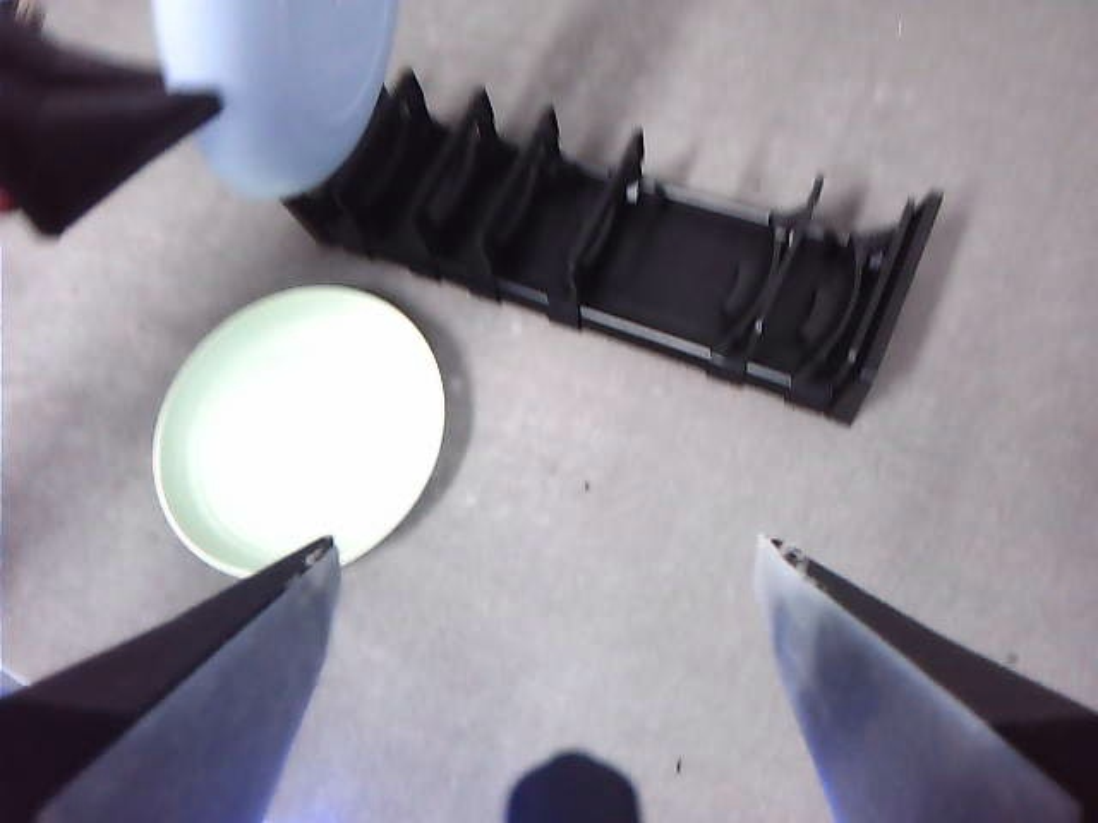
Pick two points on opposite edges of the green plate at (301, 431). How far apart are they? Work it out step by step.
Physical span ≈ 19.3 cm
Edges: (153, 446), (444, 411)
Apparent span = √((444 − 153)² + (446 − 411)²) = 293 px
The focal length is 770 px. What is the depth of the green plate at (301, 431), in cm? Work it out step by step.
Distance = focal length × physical span / apparent span = 770 × 19.3 / 293 = 50.7 cm
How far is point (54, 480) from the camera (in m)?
0.549
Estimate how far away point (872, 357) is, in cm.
40.0
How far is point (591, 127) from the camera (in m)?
0.572
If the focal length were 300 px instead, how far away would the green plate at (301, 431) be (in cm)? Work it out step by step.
Distance = focal length × physical span / apparent span = 300 × 19.3 / 293 = 19.8 cm
